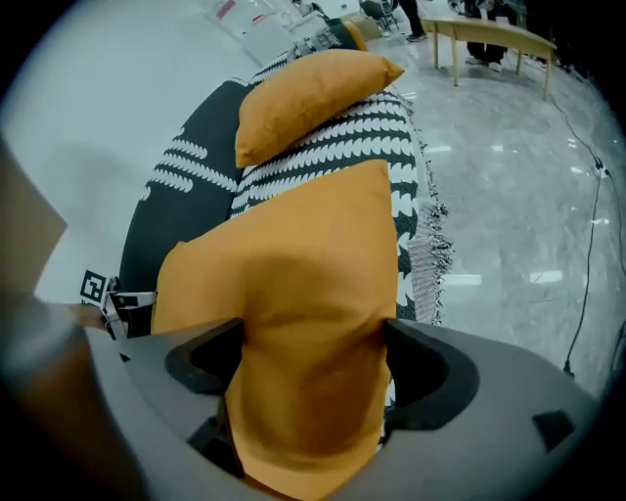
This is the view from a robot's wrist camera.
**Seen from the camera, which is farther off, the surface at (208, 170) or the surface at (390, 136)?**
Looks like the surface at (208, 170).

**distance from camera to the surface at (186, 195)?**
Somewhere near 363 millimeters.

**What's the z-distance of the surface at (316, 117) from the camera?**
Approximately 240 millimeters.

